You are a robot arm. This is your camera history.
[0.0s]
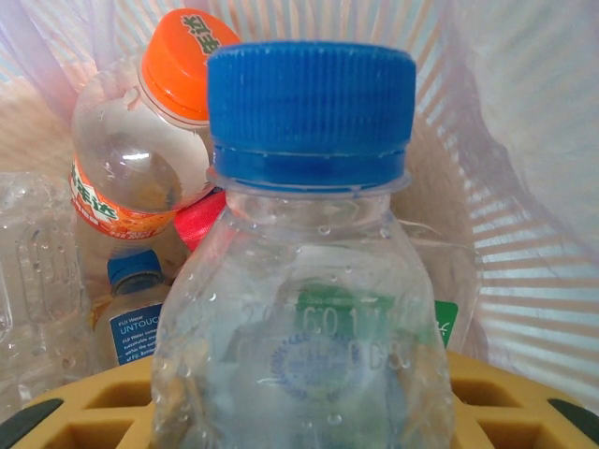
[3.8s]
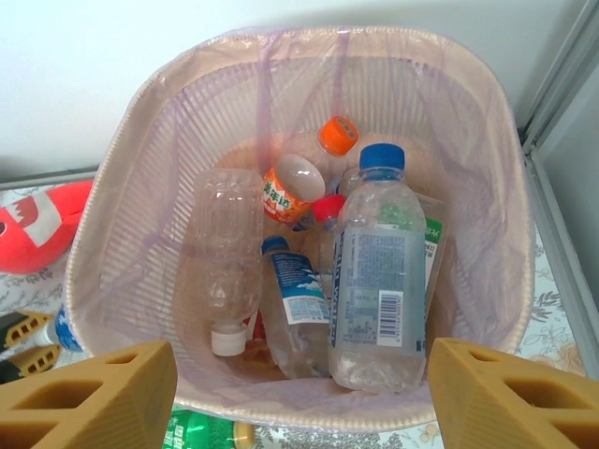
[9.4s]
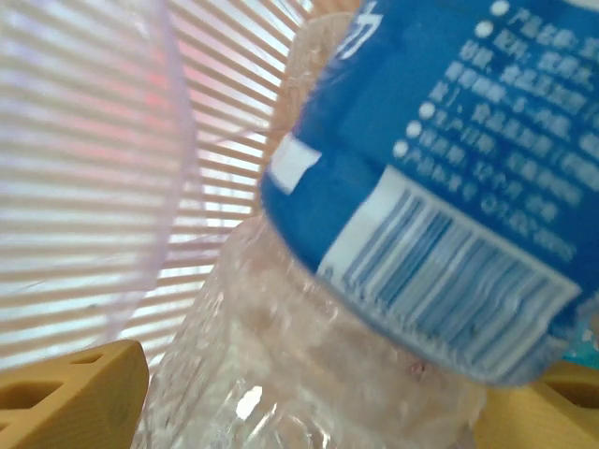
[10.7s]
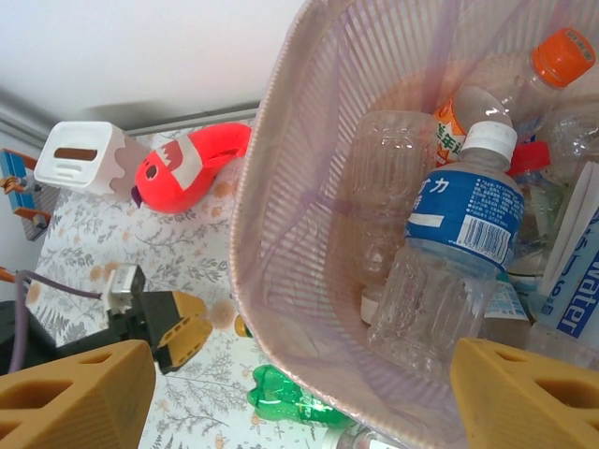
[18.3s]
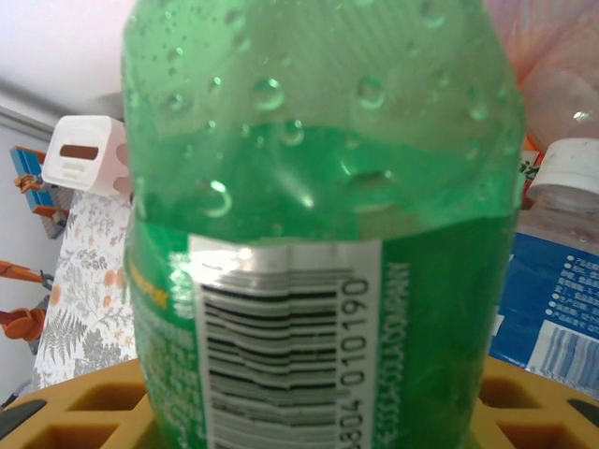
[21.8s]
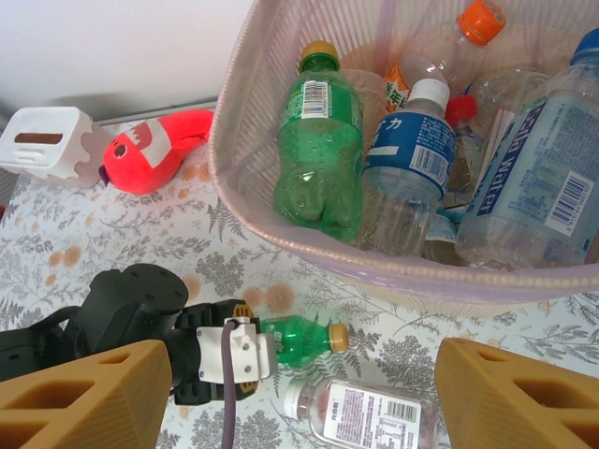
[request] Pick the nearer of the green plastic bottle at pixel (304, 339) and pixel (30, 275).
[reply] The green plastic bottle at pixel (304, 339).
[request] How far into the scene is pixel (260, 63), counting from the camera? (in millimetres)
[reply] 254 millimetres.
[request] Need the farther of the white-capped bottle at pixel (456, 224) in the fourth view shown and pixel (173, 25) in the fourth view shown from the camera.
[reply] Pixel (173, 25) in the fourth view shown.
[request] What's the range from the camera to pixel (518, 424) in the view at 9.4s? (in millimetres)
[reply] 70 millimetres.
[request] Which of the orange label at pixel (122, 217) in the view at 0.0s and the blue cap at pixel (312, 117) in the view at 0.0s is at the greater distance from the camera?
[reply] The orange label.
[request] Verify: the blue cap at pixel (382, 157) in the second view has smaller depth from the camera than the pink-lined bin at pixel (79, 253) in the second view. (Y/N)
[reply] N.
